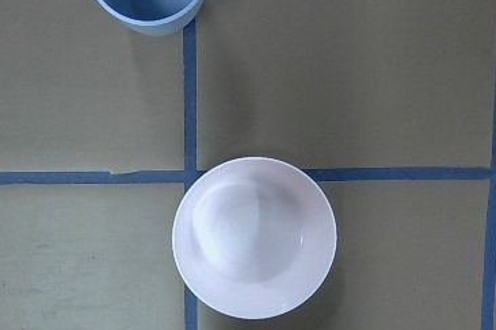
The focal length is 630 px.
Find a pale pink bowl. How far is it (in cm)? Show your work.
Pixel: (254, 237)
Edges: (172, 238), (338, 238)
Size in pixels = 338 - 172 = 166 px
Actual size ≈ 12.0 cm
Depth = focal length · actual size / size in pixels = 630 · 12.0 / 166 = 45.5 cm
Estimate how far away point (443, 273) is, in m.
0.503
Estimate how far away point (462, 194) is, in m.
0.490
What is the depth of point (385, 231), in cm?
49.6
